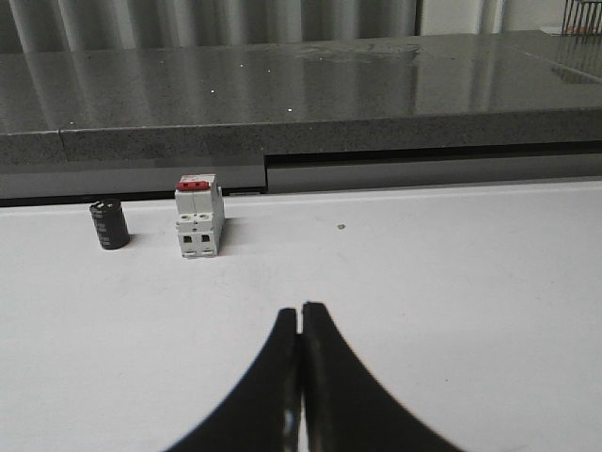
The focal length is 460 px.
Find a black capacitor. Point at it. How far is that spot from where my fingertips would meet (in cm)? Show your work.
Where the fingertips would meet: at (309, 342), depth ≈ 11.7 cm
Black capacitor: at (107, 214), depth ≈ 46.6 cm
Ahead = object depth − fingertip depth = 46.6 − 11.7 = 34.9 cm
Right of the fingertips ≈ -19.3 cm
Down from the fingertips ≈ -3.3 cm
Total distance = √(ahead² + right² + down²) = √(34.9² + (-19.3)² + (-3.3)²) = 40.0 cm
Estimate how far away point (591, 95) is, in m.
0.57
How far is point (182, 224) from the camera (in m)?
0.45
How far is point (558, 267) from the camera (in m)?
0.43
